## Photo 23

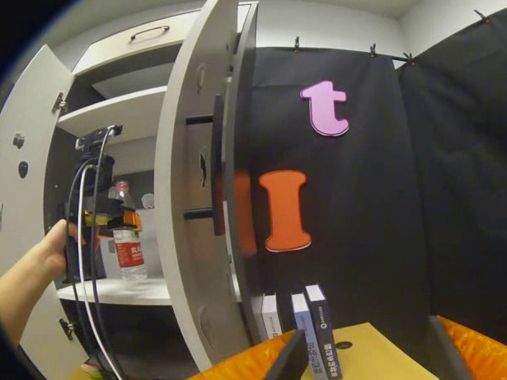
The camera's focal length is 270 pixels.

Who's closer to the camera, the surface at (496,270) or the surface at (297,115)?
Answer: surface at (496,270)
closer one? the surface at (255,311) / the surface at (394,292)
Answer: surface at (255,311)
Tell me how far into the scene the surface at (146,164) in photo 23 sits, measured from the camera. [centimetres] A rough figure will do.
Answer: 91
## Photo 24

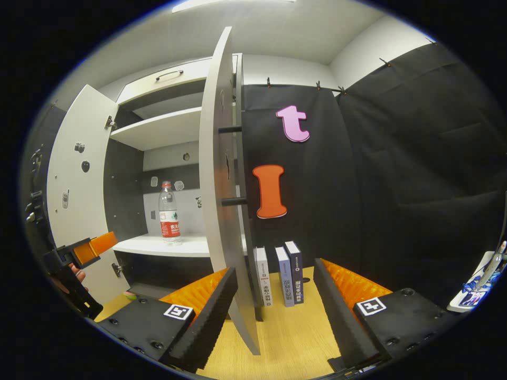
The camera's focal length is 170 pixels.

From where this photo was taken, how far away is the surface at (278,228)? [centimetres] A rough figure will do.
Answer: 89
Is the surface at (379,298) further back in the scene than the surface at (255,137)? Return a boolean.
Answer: False
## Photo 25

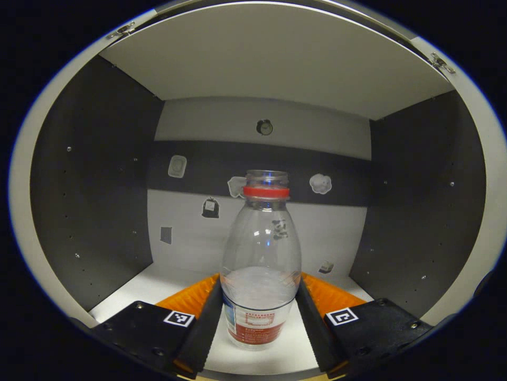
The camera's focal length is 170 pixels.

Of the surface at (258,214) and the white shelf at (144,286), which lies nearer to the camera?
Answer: surface at (258,214)
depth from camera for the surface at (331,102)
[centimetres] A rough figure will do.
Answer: 26
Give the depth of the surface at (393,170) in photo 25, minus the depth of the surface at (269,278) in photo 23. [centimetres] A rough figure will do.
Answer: -67
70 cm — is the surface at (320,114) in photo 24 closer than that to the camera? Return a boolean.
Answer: False
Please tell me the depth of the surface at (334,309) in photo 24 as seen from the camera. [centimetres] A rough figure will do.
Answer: 7
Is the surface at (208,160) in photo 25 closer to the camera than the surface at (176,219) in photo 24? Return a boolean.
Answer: True
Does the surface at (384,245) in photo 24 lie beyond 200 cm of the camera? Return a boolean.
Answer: False
